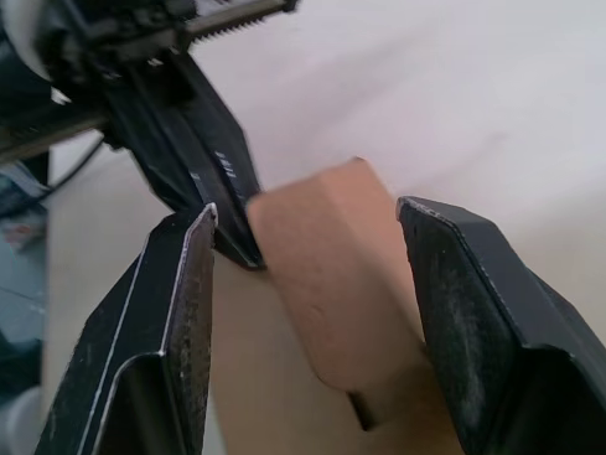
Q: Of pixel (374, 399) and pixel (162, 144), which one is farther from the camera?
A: Pixel (162, 144).
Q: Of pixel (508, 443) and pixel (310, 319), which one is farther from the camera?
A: Pixel (310, 319).
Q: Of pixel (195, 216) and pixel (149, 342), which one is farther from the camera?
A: Pixel (195, 216).
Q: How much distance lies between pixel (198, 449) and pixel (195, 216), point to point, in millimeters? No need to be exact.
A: 38 millimetres.
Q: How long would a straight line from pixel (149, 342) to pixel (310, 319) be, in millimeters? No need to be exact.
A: 55 millimetres.
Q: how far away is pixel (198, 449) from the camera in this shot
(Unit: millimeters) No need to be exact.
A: 74 millimetres.
